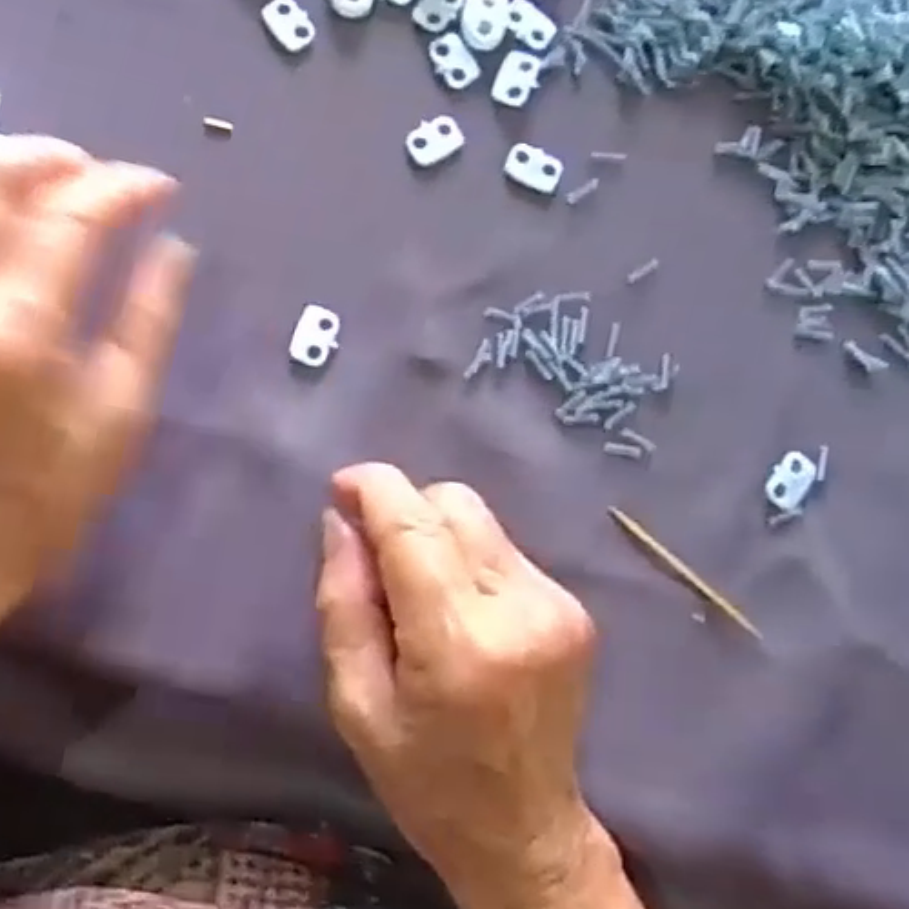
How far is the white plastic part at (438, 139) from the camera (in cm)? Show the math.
Edge pixels: (406, 154), (461, 130)
Actual size ≈ 2.0 cm
Size in the image = √((461 - 406)² + (154 - 130)²) = 60 px
Focal length ≈ 1100 px
Depth = focal length · actual size / size in the image = 1100 · 2.0 / 60 = 36.7 cm
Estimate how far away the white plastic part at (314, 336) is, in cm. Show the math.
Edge pixels: (327, 308), (304, 367)
Actual size ≈ 2.1 cm
Size in the image = √((327 - 304)² + (367 - 308)²) = 63 px
Depth = focal length · actual size / size in the image = 1100 · 2.1 / 63 = 36.7 cm
